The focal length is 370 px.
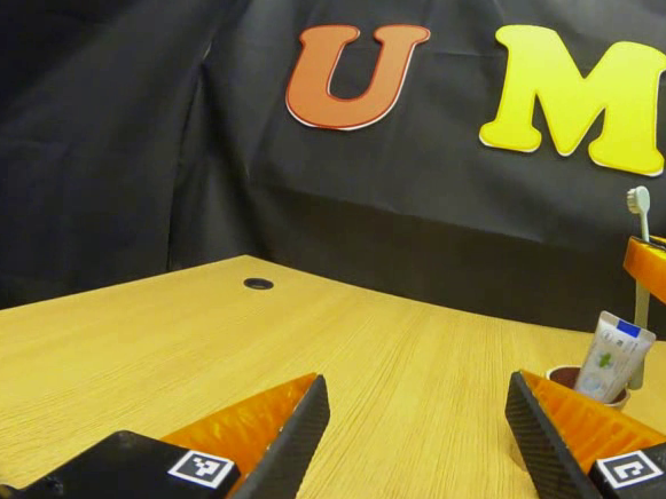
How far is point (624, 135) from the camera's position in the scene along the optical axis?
1.480 ft

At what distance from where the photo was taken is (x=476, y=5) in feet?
1.808

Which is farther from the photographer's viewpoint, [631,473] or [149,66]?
[149,66]

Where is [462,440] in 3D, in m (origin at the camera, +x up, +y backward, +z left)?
(-0.185, -0.256, -0.097)

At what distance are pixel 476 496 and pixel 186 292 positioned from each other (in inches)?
17.61

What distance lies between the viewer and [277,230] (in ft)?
2.424

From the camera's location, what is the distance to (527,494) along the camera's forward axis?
182 mm

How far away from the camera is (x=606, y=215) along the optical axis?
1.583 ft

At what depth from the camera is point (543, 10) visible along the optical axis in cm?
48.2

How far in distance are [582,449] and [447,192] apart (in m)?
0.572

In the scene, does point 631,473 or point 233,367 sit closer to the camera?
point 631,473

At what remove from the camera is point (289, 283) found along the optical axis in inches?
24.32

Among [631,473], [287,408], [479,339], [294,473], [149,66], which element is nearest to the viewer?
[631,473]

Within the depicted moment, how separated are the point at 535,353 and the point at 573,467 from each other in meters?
0.445

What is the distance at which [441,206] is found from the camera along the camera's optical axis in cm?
60.5

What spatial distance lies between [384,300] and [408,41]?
1.882 ft

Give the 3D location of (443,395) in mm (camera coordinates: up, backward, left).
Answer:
(-166, -325, -100)

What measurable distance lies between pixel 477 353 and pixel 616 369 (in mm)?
254

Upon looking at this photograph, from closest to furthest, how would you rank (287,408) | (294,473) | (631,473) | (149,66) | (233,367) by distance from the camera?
1. (631,473)
2. (294,473)
3. (287,408)
4. (233,367)
5. (149,66)

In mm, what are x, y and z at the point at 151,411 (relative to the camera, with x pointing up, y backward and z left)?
(-143, -241, 153)

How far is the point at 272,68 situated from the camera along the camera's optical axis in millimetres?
708

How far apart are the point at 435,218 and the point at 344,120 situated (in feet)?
0.913
